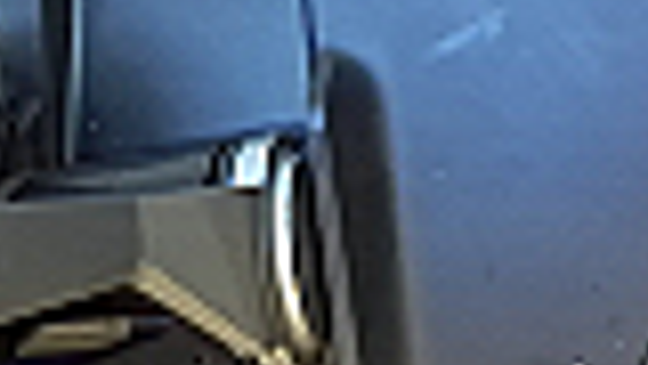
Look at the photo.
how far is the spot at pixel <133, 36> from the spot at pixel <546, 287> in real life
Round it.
Roughly 32 cm
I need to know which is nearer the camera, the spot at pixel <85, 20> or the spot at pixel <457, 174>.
The spot at pixel <457, 174>
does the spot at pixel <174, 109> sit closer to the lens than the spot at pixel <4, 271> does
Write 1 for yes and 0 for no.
0
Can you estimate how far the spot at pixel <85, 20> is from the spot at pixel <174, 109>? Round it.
Roughly 10 cm
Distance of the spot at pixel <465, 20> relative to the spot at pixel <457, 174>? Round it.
Roughly 9 cm
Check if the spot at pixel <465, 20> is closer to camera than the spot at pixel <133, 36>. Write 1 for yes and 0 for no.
1
